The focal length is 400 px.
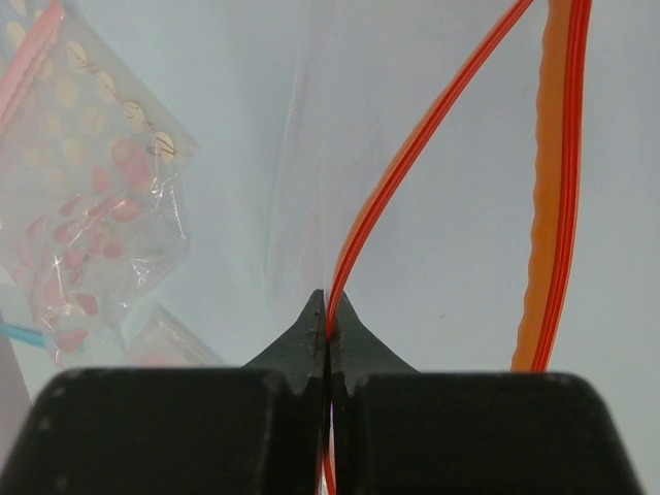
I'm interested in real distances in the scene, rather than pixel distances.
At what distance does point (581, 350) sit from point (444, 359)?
10.1 centimetres

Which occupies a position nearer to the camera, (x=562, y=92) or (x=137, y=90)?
(x=562, y=92)

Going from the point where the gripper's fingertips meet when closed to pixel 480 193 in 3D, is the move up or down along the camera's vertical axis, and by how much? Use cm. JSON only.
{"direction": "up", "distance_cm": 5.7}

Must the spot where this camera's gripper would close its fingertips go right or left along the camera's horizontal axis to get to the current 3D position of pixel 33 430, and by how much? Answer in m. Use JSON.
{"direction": "left", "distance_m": 0.021}

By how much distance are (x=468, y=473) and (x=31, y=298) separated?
0.515 meters

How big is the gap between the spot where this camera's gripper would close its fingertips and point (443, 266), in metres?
0.194

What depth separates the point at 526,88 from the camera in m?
0.279

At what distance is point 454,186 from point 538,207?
0.062 metres

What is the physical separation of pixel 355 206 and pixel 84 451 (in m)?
0.313

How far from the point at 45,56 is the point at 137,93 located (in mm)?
116

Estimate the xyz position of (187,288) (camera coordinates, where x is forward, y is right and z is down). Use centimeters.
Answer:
(39.9, -14.4, 4.3)

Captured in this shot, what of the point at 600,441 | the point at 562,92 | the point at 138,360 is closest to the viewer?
the point at 600,441

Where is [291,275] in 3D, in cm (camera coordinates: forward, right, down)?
(36.2, -3.7, 2.7)

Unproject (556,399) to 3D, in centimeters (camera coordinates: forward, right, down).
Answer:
(3.2, 1.8, 1.2)

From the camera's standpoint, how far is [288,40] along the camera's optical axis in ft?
1.059

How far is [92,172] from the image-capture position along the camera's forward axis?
15.81 inches

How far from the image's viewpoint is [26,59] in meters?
0.407

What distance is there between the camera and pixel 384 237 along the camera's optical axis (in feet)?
1.087

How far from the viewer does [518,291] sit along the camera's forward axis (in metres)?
0.307

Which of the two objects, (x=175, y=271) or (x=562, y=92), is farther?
(x=175, y=271)

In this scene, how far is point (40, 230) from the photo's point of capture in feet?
1.418

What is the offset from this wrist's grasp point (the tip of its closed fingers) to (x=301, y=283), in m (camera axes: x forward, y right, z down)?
(0.212, -0.025, 0.016)

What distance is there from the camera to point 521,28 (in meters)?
0.273

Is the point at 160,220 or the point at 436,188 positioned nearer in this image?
the point at 436,188

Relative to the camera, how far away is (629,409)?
29.4 centimetres

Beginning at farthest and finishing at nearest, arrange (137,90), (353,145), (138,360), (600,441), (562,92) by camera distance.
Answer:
(138,360)
(137,90)
(353,145)
(562,92)
(600,441)

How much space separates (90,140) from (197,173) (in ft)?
0.412
